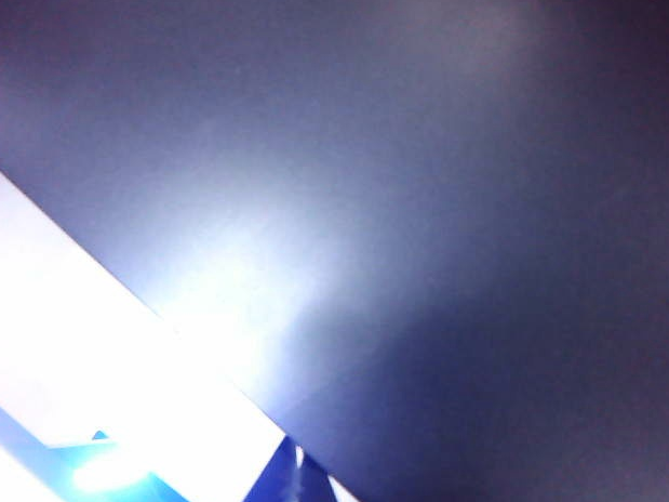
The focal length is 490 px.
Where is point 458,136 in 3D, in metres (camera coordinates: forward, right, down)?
(0.090, 0.023, -0.021)

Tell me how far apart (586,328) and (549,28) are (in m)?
0.054

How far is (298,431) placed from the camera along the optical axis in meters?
0.095

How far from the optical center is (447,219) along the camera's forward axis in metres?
0.090

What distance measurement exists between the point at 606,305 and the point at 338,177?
53 millimetres

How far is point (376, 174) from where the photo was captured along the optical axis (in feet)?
0.308

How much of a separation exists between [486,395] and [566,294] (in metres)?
0.023

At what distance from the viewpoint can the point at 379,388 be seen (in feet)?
0.302

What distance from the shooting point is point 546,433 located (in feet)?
0.284

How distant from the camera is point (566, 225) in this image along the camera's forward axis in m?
0.087

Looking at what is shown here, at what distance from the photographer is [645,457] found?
0.084 m

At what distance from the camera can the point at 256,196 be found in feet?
0.324

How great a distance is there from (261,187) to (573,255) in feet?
0.196

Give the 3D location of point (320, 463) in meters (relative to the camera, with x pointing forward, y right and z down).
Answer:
(0.093, -0.003, 0.040)

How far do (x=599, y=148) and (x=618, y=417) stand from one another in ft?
0.154

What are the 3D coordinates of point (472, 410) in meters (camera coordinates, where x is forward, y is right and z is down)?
(0.089, 0.025, 0.029)

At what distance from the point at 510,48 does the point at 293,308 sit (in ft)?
0.208

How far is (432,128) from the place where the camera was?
0.091 meters
